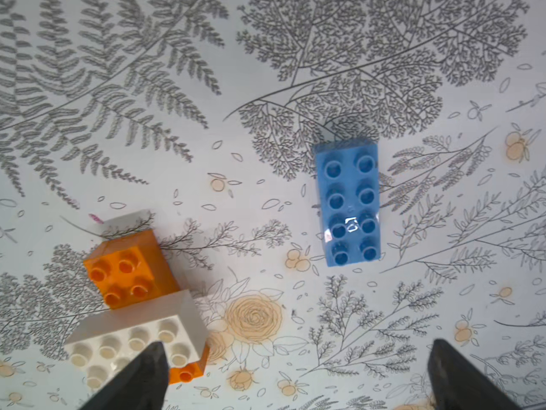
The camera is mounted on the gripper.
(1) A horizontal line sweeps up the photo from the bottom edge. Which of the orange brick @ [127, 268] or the blue studded plastic brick @ [345, 160] does it touch first?
a: the orange brick
b: the blue studded plastic brick
Solution: a: the orange brick
(2) Which is safer from a crop that removes the bottom part of the photo, the blue studded plastic brick @ [345, 160] or the orange brick @ [127, 268]?
a: the orange brick
b: the blue studded plastic brick
Solution: b: the blue studded plastic brick
(3) If the orange brick @ [127, 268] tows the blue studded plastic brick @ [345, 160] behind it, which way is the pair heading in the image, left or right?
a: right
b: left
Solution: b: left
(4) Which way does the orange brick @ [127, 268] slide in the picture if it's pulled away from the blue studded plastic brick @ [345, 160], right or left?
a: left
b: right
Solution: a: left
